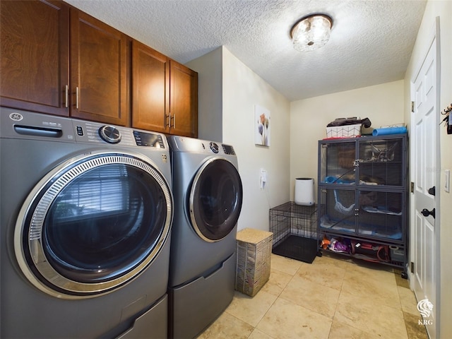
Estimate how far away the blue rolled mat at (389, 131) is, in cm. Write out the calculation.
Opposite edges: (372, 132), (406, 129)
Real size ≈ 38.5 cm
Size in pixels = sqrt((406 - 372)^2 + (132 - 129)^2) = 34 px
Focal length ≈ 200 px
Depth = focal length * real size / size in pixels = 200 * 38.5 / 34 = 226.5 cm
